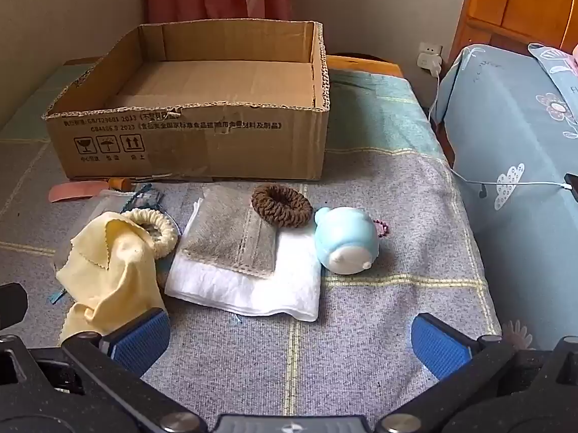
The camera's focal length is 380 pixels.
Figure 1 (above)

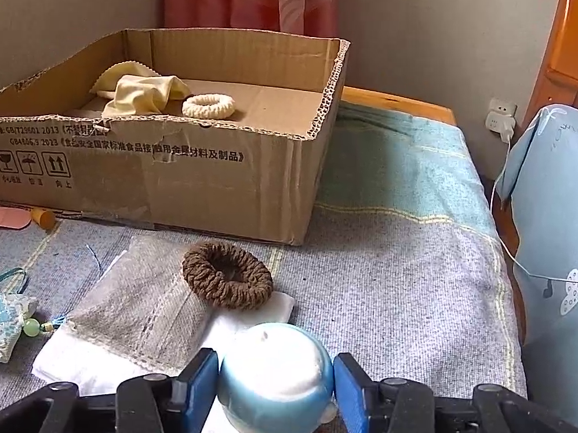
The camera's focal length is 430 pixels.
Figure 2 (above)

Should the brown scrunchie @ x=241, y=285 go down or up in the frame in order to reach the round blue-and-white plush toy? Down.
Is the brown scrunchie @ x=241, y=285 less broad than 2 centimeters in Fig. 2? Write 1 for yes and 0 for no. 0
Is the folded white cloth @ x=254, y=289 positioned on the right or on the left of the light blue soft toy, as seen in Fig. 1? Left.
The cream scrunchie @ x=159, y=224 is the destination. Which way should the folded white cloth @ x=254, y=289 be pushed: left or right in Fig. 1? Left.
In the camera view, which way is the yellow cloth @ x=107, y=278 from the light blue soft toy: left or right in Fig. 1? Left.
